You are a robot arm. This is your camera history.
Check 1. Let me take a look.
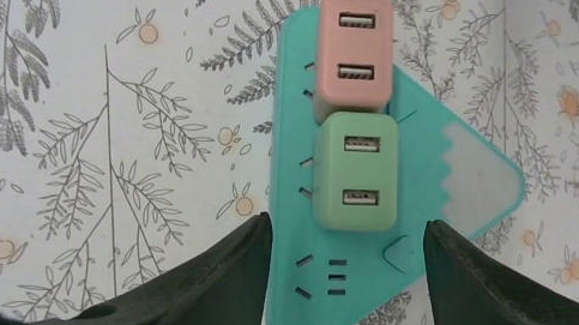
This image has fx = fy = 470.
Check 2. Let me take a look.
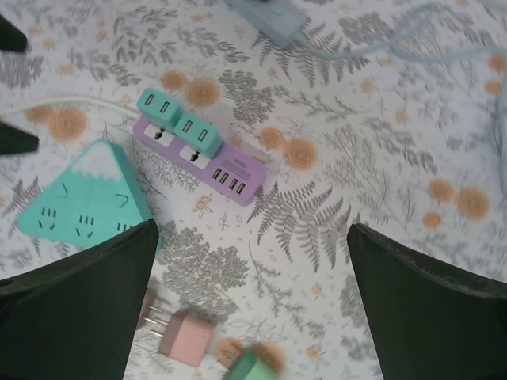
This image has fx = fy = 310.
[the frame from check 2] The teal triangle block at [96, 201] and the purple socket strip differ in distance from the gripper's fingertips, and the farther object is the teal triangle block.
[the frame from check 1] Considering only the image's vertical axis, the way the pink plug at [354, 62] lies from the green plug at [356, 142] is up.
